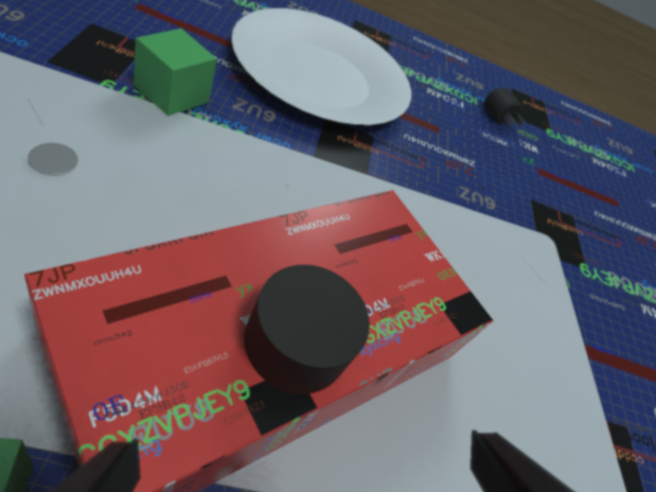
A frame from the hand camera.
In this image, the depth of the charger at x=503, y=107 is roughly 478 millimetres.
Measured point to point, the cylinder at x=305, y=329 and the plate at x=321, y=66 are 322 millimetres apart.
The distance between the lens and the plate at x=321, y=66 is 441 millimetres.
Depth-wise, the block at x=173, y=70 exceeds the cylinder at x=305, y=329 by 125 millimetres.
